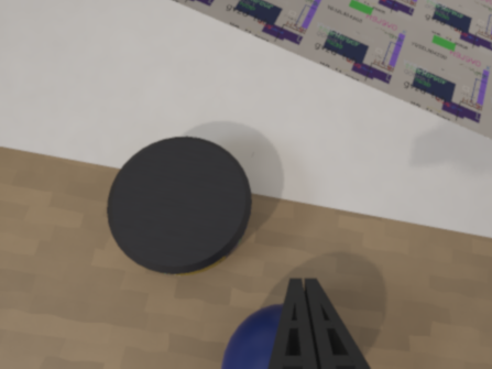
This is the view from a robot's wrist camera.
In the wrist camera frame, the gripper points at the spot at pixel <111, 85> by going up.
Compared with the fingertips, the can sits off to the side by 0.06 m to the left.
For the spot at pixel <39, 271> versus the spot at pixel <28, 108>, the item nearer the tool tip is the spot at pixel <39, 271>.
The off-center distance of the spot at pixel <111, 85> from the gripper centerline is 0.13 m to the left.
